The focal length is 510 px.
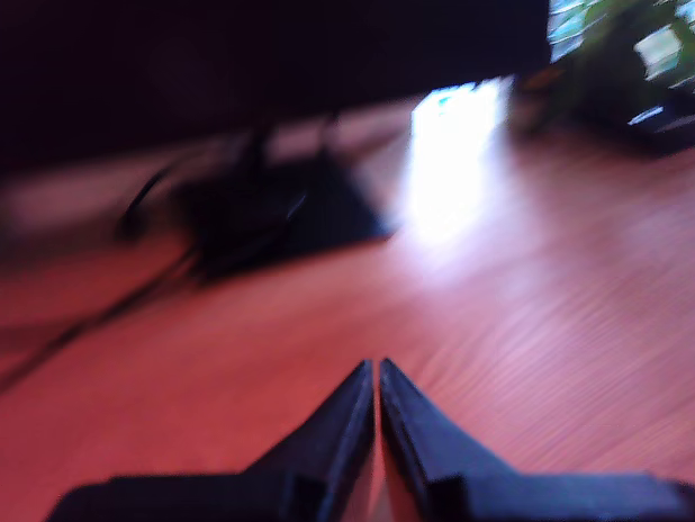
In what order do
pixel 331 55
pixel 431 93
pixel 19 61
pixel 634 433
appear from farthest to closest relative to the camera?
pixel 431 93 > pixel 331 55 > pixel 19 61 > pixel 634 433

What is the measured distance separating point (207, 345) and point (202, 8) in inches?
9.18

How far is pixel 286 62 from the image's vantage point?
15.48 inches

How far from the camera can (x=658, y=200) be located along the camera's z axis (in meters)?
0.465

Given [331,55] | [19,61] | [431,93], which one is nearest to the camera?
[19,61]

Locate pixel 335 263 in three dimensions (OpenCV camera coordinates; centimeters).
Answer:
(-1.0, 0.2, 42.1)

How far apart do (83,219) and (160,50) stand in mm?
213

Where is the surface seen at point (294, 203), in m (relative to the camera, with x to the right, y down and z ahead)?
(-0.051, -0.056, 0.491)

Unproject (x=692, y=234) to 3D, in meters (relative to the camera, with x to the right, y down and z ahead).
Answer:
(0.285, -0.022, 0.424)

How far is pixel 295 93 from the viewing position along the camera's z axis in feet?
1.346

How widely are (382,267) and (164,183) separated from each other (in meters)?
0.266

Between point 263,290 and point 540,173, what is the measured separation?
303 millimetres

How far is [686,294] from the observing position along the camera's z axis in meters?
0.371

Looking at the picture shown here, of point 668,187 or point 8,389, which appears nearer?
point 8,389

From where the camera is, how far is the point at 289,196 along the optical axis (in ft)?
1.648

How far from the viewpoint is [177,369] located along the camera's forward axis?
0.344m

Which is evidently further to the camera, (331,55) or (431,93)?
(431,93)

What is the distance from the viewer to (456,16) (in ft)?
1.402

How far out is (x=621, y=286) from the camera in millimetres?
381

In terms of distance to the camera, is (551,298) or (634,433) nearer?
(634,433)

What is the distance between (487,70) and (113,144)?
32.6cm

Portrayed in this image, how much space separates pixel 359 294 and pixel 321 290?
0.099ft

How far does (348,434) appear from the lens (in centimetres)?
9.2
